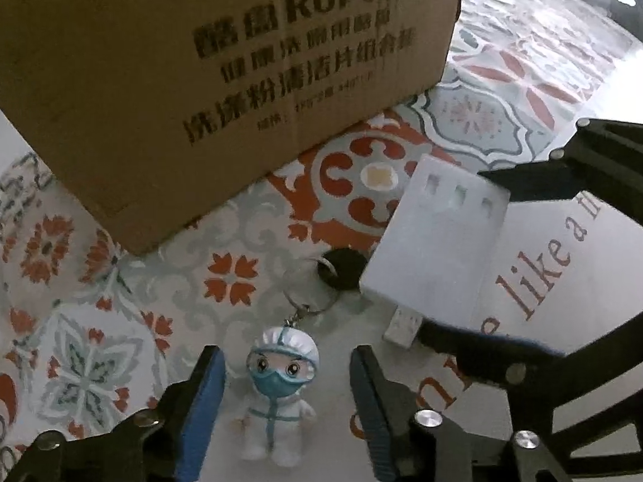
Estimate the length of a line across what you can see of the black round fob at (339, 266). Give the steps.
True span: about 2.1 cm
Edge pixels: (333, 289), (346, 247)
Apparent span = sqrt((346 - 333)^2 + (289 - 247)^2) = 44 px
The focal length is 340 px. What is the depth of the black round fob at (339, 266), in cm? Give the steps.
Distance = focal length * true span / apparent span = 340 * 2.1 / 44 = 16.2 cm
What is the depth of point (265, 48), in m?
0.114
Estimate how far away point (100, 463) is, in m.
0.062
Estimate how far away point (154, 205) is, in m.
0.147
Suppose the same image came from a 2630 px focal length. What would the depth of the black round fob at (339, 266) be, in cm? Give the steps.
Distance = focal length * true span / apparent span = 2630 * 2.1 / 44 = 125.5 cm
